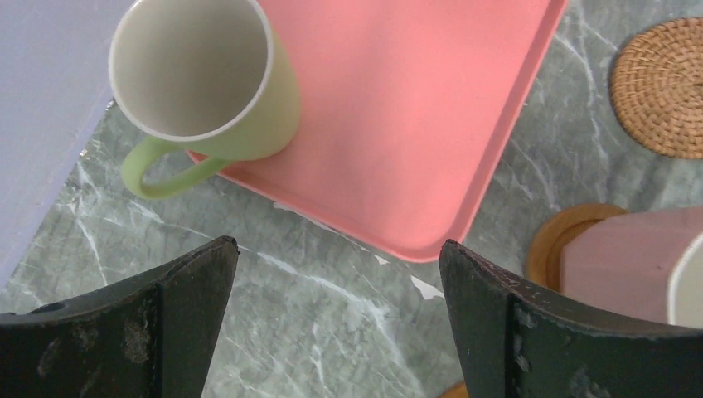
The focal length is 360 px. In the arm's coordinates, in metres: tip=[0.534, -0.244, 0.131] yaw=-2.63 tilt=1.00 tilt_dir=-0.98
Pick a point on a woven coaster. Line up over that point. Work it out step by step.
Woven coaster: pixel (657, 72)
Where the gripper would land: (359, 243)
Gap right in the picture: about 0.203 m
Gap up in the picture: about 0.117 m
Picture right, in the arm's axes = (cos(yaw), sin(yaw)) = (cos(-2.63), sin(-2.63)) = (-0.872, -0.490)
Picture up, in the arm's axes = (-sin(yaw), cos(yaw)) = (0.490, -0.872)
Move = gap right * picture right + gap up * picture up = 0.203 * (-0.872, -0.490) + 0.117 * (0.490, -0.872) = (-0.120, -0.201) m
Goal = tip + move = (0.534, -0.244) + (-0.120, -0.201) = (0.414, -0.445) m
Length of the move = sqrt((-0.120)^2 + (-0.201)^2) = 0.234 m
Lined up before moving (within 0.02 m)? 0.234 >= 0.02, so no
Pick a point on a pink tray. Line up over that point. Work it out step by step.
Pink tray: pixel (416, 68)
Where the gripper would land: (359, 243)
Gap right in the picture: about 0.041 m
Gap up in the picture: about 0.126 m
Picture right, in the arm's axes = (cos(yaw), sin(yaw)) = (cos(-2.63), sin(-2.63)) = (-0.872, -0.490)
Picture up, in the arm's axes = (-sin(yaw), cos(yaw)) = (0.490, -0.872)
Move = gap right * picture right + gap up * picture up = 0.041 * (-0.872, -0.490) + 0.126 * (0.490, -0.872) = (0.026, -0.130) m
Goal = tip + move = (0.534, -0.244) + (0.026, -0.130) = (0.560, -0.374) m
Length of the move = sqrt(0.026^2 + (-0.130)^2) = 0.133 m
Lined up before moving (within 0.02 m)? 0.133 >= 0.02, so no
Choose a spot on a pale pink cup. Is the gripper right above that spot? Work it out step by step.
Pale pink cup: pixel (633, 260)
Where the gripper would land: (359, 243)
Gap right in the picture: about 0.127 m
Gap up in the picture: about -0.007 m
Picture right, in the arm's axes = (cos(yaw), sin(yaw)) = (cos(-2.63), sin(-2.63)) = (-0.872, -0.490)
Picture up, in the arm's axes = (-sin(yaw), cos(yaw)) = (0.490, -0.872)
Move = gap right * picture right + gap up * picture up = 0.127 * (-0.872, -0.490) + (-0.007) * (0.490, -0.872) = (-0.114, -0.056) m
Goal = tip + move = (0.534, -0.244) + (-0.114, -0.056) = (0.420, -0.300) m
Length of the move = sqrt((-0.114)^2 + (-0.056)^2) = 0.127 m
Lined up (within 0.02 m)? 0.127 >= 0.02, so no
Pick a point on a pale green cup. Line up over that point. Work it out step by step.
Pale green cup: pixel (167, 57)
Where the gripper would land: (359, 243)
Gap right in the picture: about -0.088 m
Gap up in the picture: about 0.091 m
Picture right, in the arm's axes = (cos(yaw), sin(yaw)) = (cos(-2.63), sin(-2.63)) = (-0.872, -0.490)
Picture up, in the arm's axes = (-sin(yaw), cos(yaw)) = (0.490, -0.872)
Move = gap right * picture right + gap up * picture up = -0.088 * (-0.872, -0.490) + 0.091 * (0.490, -0.872) = (0.121, -0.036) m
Goal = tip + move = (0.534, -0.244) + (0.121, -0.036) = (0.655, -0.280) m
Length of the move = sqrt(0.121^2 + (-0.036)^2) = 0.126 m
Lined up before moving (within 0.02 m)? 0.126 >= 0.02, so no
